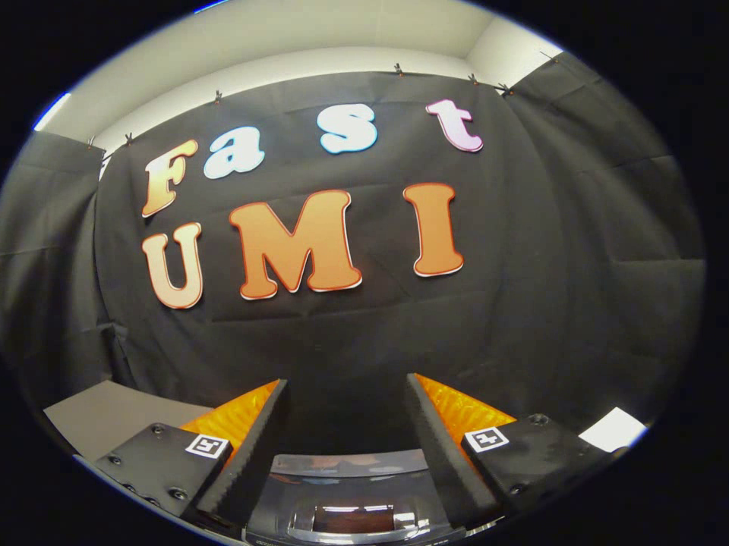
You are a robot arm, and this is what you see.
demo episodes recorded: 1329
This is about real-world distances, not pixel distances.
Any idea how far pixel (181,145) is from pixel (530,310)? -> around 62.1 inches
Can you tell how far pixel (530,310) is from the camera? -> around 29.8 inches
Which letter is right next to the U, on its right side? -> The letter M is just to the right of the U.
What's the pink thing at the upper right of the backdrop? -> A cut-out letter t
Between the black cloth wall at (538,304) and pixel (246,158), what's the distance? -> around 48.1 inches
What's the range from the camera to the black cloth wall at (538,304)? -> around 29.9 inches
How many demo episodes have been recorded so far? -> 1329 demo episodes have been recorded.
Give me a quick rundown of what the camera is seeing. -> A fisheye view of a black fabric backdrop with colourful cut-out letters on it, under a pale ceiling. Two gripper fingers with orange parts and black-and-white markers reach in from the bottom, with nothing held between them.
